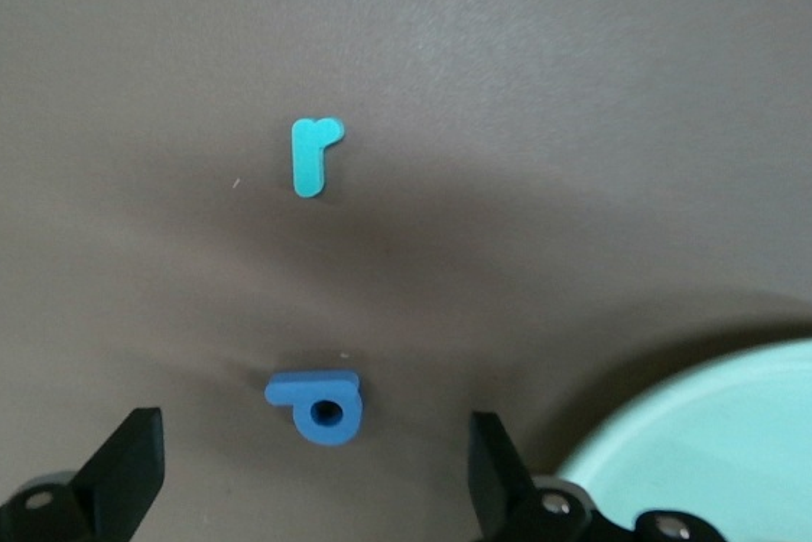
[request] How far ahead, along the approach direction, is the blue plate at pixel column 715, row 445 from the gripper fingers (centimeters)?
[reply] 1.9 centimeters in the pointing direction.
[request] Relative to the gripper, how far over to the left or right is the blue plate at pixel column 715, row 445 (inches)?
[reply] Probably 5.2 inches right.
